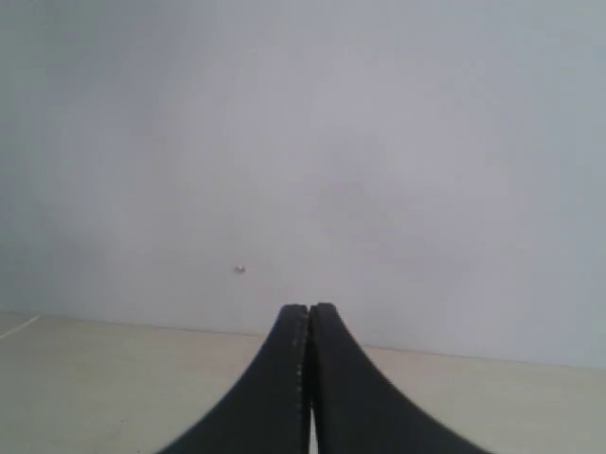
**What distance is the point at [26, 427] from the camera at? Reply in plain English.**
Roughly 62.2 centimetres from the viewpoint.

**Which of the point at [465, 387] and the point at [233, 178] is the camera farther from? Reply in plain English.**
The point at [233, 178], by depth.

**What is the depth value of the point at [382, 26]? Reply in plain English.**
Looks like 55.8 centimetres.

